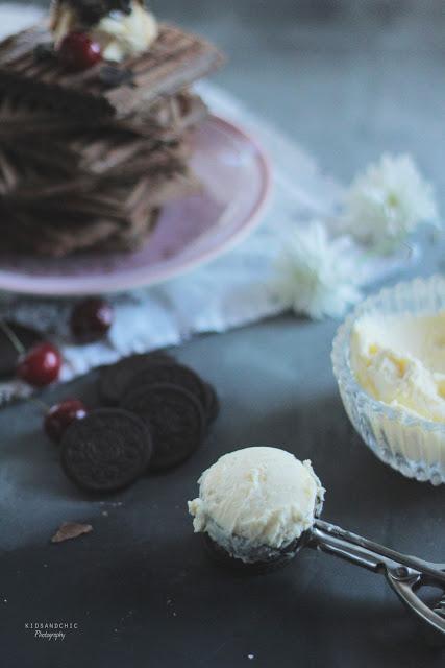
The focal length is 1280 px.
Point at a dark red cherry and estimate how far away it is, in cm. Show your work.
Position in the image: (63, 418)
Edges: (46, 432), (80, 401)
Size in pixels = √((80 - 46)² + (432 - 401)²) = 46 px
Real size ≈ 2.4 cm
Depth = focal length × real size / size in pixels = 1280 × 2.4 / 46 = 66.8 cm
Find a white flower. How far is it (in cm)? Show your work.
Position in the image: (316, 273)
Edges: (297, 230), (334, 316)
Size in pixels = √((334 - 297)² + (316 - 230)²) = 94 px
Real size ≈ 5.5 cm
Depth = focal length × real size / size in pixels = 1280 × 5.5 / 94 = 74.9 cm
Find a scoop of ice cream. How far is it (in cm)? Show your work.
Position in the image: (256, 500)
Edges: (192, 515), (320, 485)
Size in pixels = √((320 - 192)² + (515 - 485)²) = 131 px
Real size ≈ 5.9 cm
Depth = focal length × real size / size in pixels = 1280 × 5.9 / 131 = 57.6 cm
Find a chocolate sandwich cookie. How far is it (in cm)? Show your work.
Position in the image: (106, 450)
Edges: (63, 467), (149, 432)
Size in pixels = √((149 - 63)² + (467 - 432)²) = 93 px
Real size ≈ 4.6 cm
Depth = focal length × real size / size in pixels = 1280 × 4.6 / 93 = 63.3 cm
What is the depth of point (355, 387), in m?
0.62
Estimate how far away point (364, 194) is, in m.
0.81
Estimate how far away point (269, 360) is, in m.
0.72
